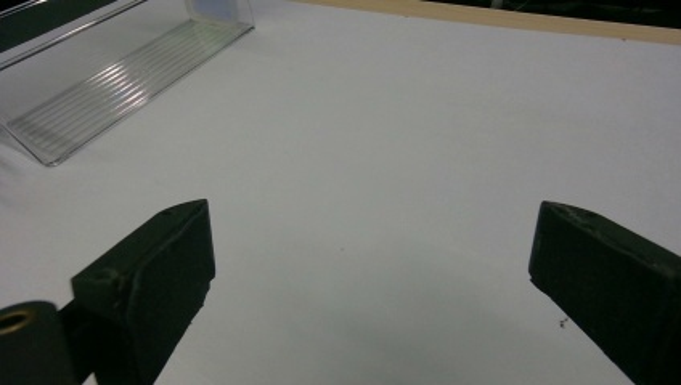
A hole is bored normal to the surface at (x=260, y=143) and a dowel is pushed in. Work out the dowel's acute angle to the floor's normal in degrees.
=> 0°
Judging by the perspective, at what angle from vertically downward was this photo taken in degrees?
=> 41°
